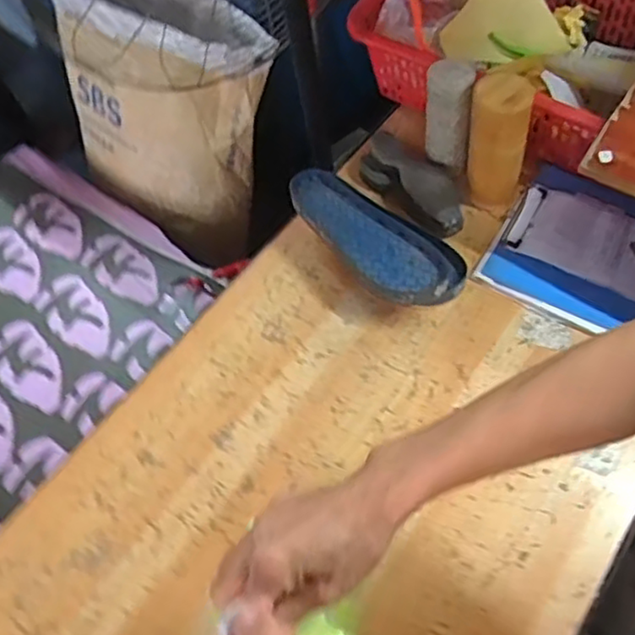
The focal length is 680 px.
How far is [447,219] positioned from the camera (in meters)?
0.95

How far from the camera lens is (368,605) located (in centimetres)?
76.3

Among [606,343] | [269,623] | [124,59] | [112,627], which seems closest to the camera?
[269,623]

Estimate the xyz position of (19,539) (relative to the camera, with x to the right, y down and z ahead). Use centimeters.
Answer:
(-34.7, 25.8, 86.1)

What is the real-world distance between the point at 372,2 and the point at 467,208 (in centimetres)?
36.7

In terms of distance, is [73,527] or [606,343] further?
[73,527]

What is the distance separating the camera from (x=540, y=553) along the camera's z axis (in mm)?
757

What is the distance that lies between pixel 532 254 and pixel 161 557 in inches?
24.09

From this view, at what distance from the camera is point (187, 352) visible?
3.110 feet

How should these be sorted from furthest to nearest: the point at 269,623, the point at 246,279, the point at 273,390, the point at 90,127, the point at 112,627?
the point at 90,127 > the point at 246,279 > the point at 273,390 > the point at 112,627 > the point at 269,623

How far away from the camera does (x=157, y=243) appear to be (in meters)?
1.56

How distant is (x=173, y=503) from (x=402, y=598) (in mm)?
295

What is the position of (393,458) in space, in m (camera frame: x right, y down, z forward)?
(0.054, 0.098, 0.477)

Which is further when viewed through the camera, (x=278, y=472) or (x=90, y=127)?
(x=90, y=127)

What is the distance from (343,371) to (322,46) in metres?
1.25

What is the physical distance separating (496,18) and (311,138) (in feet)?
1.69

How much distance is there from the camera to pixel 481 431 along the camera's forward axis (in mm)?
462

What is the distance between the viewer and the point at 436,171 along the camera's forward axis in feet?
3.23

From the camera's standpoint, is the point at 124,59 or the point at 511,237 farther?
the point at 124,59

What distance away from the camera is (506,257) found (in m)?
0.94

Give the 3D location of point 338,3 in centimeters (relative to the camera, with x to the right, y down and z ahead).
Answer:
(5.2, -79.8, 166.7)

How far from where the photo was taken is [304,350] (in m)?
0.93

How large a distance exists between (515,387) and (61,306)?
3.961 ft
